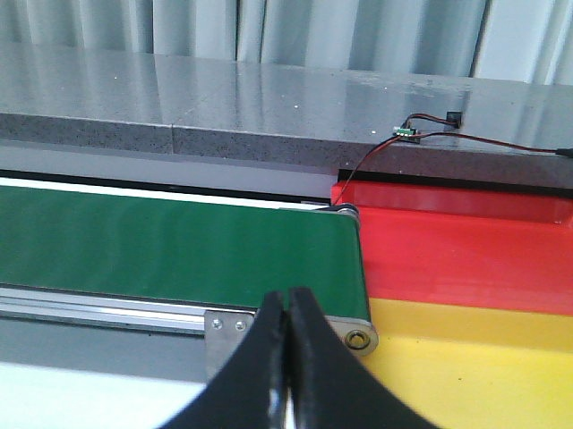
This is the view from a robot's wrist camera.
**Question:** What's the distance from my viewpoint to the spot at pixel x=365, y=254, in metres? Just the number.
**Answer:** 0.487

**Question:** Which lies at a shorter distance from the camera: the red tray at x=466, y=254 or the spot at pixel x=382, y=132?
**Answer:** red tray at x=466, y=254

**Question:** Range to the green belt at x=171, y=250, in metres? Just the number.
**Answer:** 0.351

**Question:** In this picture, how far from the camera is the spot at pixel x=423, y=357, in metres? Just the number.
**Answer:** 0.354

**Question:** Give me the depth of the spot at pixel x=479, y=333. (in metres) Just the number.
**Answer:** 0.369

